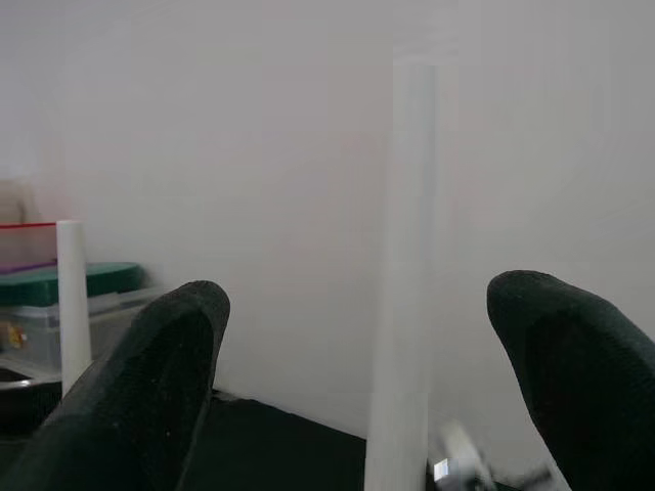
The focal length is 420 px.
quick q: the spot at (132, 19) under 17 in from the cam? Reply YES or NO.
NO
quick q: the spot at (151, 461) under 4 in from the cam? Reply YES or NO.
YES
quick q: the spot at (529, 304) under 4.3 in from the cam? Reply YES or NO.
YES
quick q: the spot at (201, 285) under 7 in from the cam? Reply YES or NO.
YES
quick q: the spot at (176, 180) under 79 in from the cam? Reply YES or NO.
YES
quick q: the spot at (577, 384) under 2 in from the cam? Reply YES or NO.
NO
